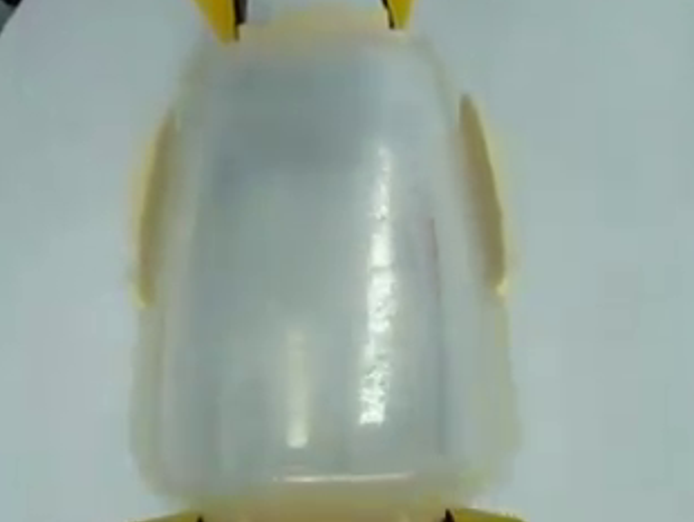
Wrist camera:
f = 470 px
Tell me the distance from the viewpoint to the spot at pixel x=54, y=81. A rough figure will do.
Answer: 27 cm
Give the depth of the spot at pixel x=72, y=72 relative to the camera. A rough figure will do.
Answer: 28 cm
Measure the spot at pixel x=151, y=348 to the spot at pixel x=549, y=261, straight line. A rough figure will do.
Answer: 21 cm
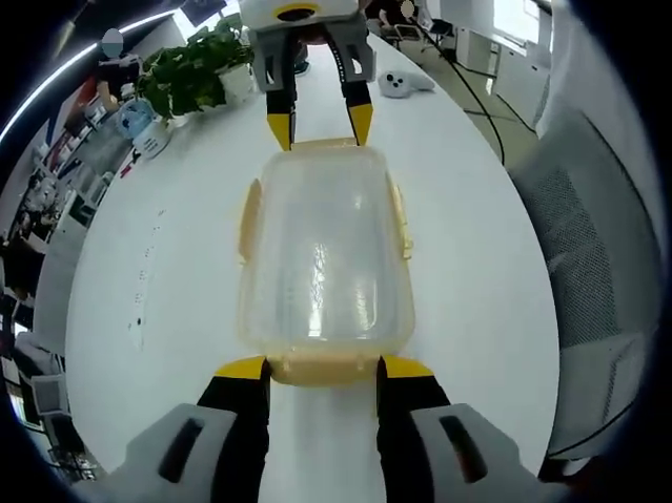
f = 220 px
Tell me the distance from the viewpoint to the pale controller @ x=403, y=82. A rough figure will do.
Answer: 34 cm
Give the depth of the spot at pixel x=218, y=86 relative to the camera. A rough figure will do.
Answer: 37 cm
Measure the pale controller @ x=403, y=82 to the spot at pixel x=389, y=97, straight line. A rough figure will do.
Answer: 5 cm
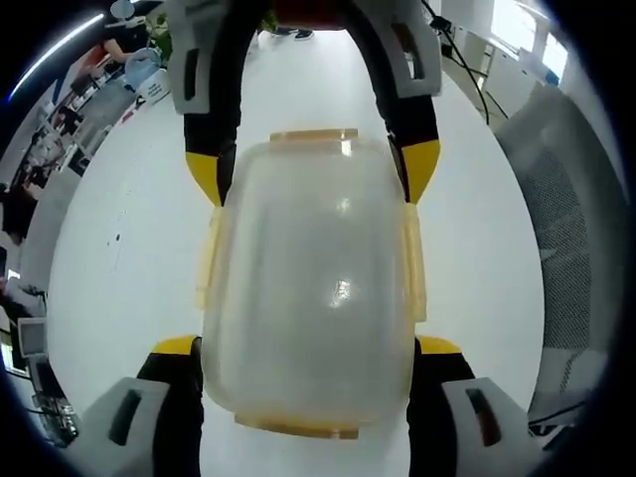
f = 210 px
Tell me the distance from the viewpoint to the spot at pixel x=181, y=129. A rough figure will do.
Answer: 29 cm
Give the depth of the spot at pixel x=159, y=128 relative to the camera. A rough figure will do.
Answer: 32 cm
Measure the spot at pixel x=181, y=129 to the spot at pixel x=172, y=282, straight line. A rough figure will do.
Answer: 29 cm
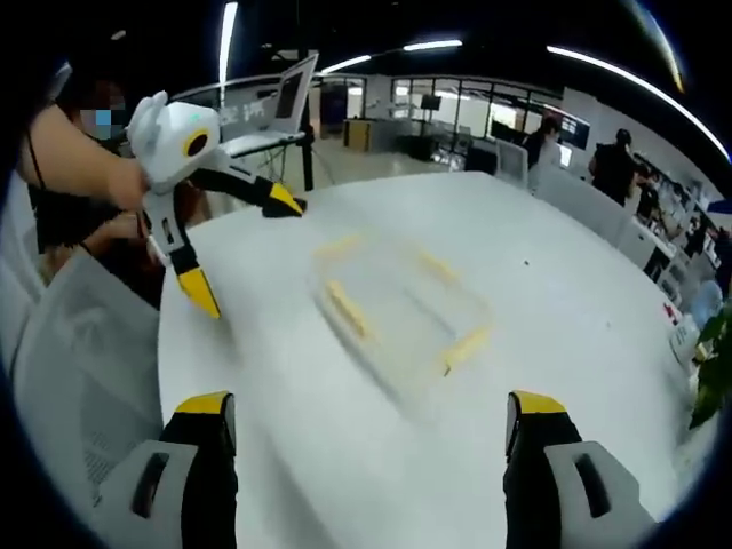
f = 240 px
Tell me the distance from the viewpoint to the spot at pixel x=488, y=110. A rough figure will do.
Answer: 374 cm
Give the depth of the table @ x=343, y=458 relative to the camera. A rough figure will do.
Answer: 16 cm
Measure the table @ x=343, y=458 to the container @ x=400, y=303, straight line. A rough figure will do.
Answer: 19 cm
